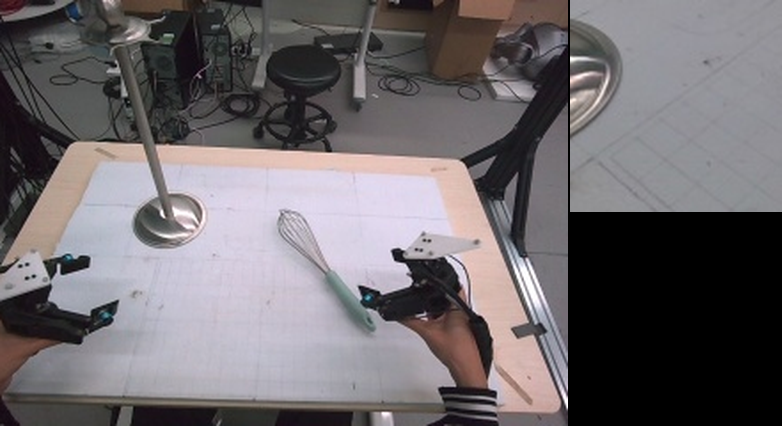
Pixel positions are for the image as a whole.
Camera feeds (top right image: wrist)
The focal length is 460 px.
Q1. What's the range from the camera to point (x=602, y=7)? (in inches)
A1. 14.6

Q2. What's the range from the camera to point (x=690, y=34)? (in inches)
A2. 13.3

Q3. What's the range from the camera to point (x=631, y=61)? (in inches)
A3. 12.5

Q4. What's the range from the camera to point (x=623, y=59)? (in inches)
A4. 12.5

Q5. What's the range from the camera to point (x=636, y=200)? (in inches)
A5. 9.1

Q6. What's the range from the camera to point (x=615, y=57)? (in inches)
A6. 12.5

